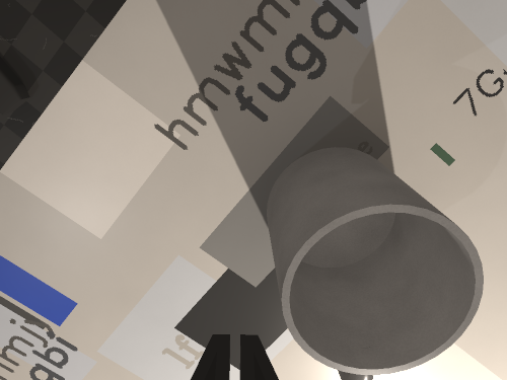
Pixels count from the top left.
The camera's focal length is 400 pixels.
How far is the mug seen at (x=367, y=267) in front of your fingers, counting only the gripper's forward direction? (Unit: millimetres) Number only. 109
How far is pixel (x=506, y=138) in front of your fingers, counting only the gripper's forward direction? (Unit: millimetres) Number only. 121
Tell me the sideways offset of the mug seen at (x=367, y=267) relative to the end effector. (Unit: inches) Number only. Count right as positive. +3
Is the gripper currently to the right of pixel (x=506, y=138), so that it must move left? Nope.
